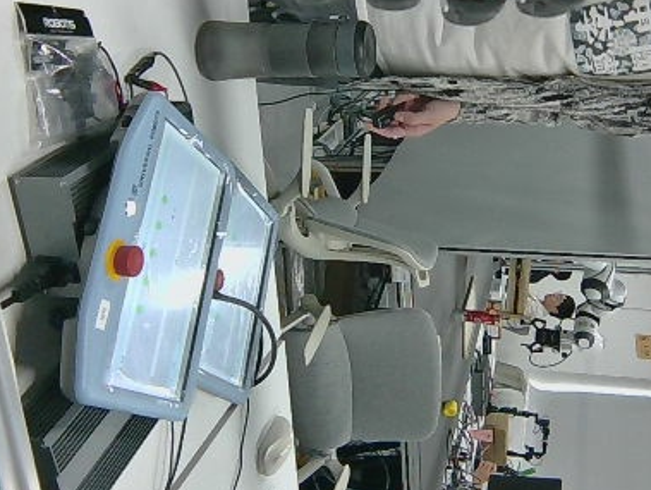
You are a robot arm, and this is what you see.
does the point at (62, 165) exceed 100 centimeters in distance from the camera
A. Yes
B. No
B

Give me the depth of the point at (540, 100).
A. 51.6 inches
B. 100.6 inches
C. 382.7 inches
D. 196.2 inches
A

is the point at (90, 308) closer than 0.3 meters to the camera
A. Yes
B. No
B

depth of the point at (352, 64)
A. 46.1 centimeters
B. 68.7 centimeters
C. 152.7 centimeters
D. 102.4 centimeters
D

